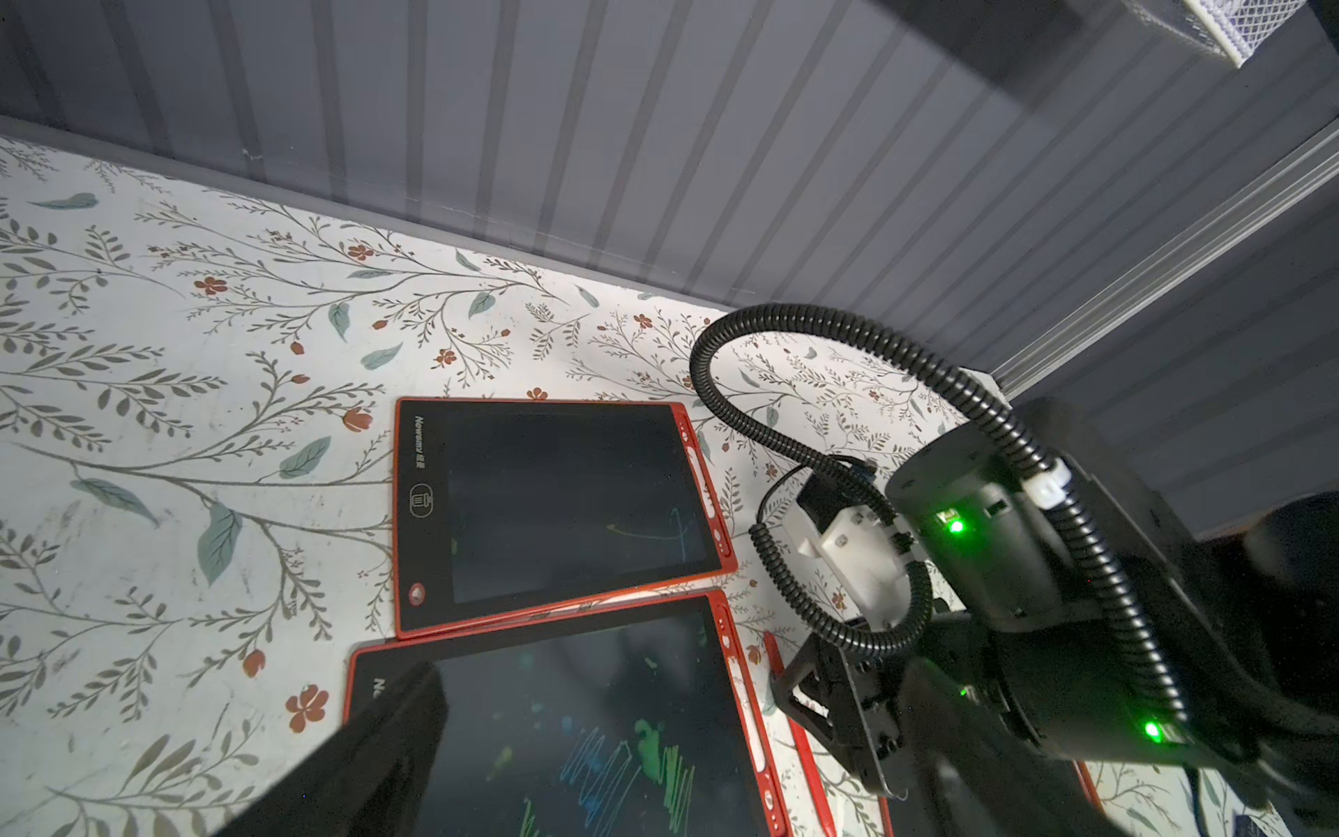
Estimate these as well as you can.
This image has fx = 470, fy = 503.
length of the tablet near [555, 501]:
0.223 metres
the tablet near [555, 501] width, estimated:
0.141 metres
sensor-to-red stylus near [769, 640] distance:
0.329 metres
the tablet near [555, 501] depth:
0.318 metres
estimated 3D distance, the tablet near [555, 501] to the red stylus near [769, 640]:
0.175 metres
